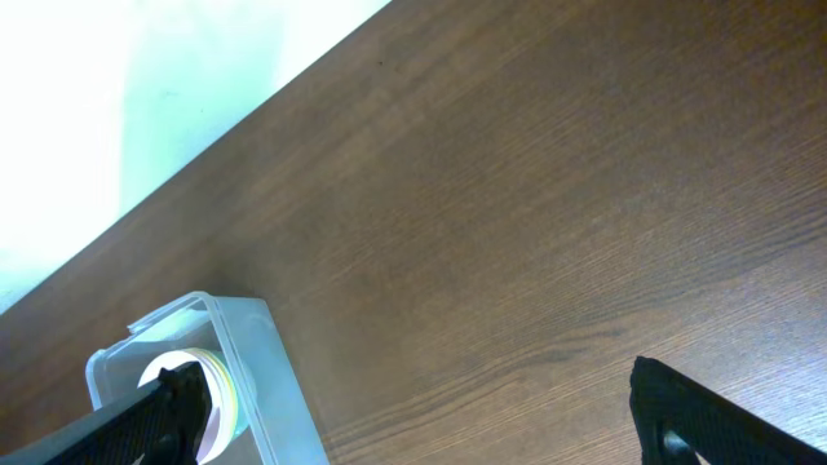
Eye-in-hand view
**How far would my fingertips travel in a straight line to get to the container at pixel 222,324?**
I'd put it at 354mm.

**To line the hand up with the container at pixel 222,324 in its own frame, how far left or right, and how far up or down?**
Move the gripper 179mm to the left and 175mm down.

